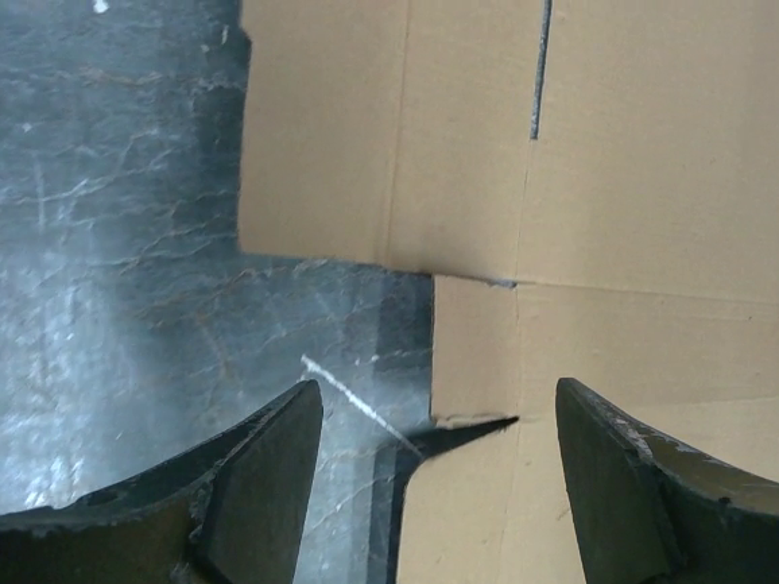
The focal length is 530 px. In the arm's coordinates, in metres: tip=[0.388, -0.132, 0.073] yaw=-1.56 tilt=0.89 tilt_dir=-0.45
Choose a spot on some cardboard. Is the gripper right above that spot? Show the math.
Cardboard: at (675, 232)
Going straight down, the gripper lands at: (360, 359)
Error right in the image: about 0.173 m
Error up in the image: about 0.050 m
Image right, in the arm's axes = (cos(yaw), sin(yaw)) = (cos(-1.56), sin(-1.56)) = (0.011, -1.000)
Image up, in the arm's axes = (-sin(yaw), cos(yaw)) = (1.000, 0.011)
Move = error right * image right + error up * image up = 0.173 * (0.011, -1.000) + 0.050 * (1.000, 0.011) = (0.052, -0.172) m
Goal = tip + move = (0.388, -0.132) + (0.052, -0.172) = (0.440, -0.304) m
Distance to move = sqrt(0.052^2 + (-0.172)^2) = 0.180 m
Lined up (within 0.02 m)? 0.180 >= 0.02, so no
